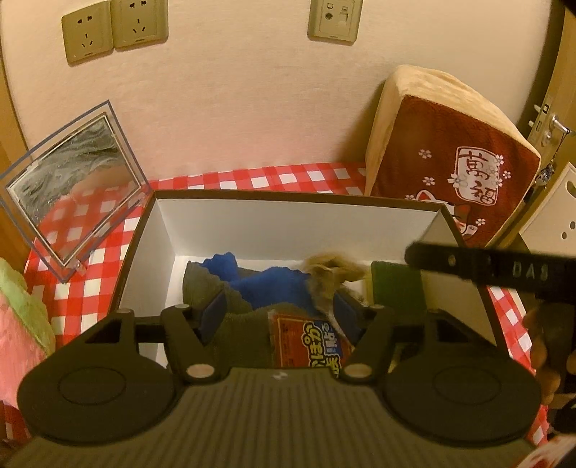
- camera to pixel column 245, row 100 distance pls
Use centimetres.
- 40.1 cm
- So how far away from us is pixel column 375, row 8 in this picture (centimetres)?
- 31.1 cm
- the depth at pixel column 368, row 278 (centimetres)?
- 32.1 cm
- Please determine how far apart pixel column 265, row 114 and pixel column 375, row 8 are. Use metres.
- 0.277 m
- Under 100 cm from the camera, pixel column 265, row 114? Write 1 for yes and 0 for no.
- 1
